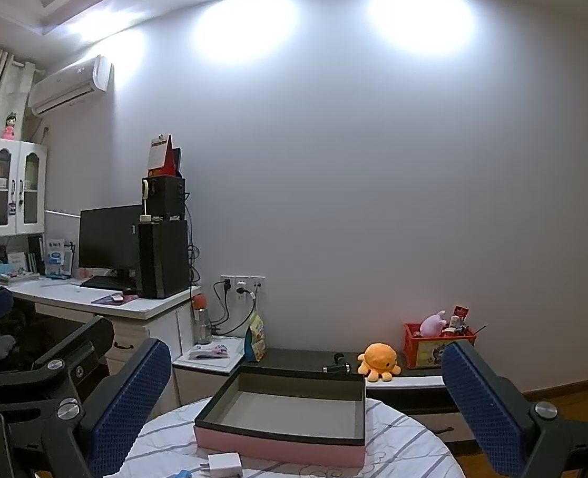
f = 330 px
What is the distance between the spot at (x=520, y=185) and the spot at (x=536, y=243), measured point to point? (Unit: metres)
0.32
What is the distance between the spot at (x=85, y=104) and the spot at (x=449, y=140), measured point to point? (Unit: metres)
2.41
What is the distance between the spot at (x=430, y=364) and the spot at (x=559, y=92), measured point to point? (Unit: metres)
1.77
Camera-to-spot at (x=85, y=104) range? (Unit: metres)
1.88
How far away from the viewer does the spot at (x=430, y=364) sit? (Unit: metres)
1.33
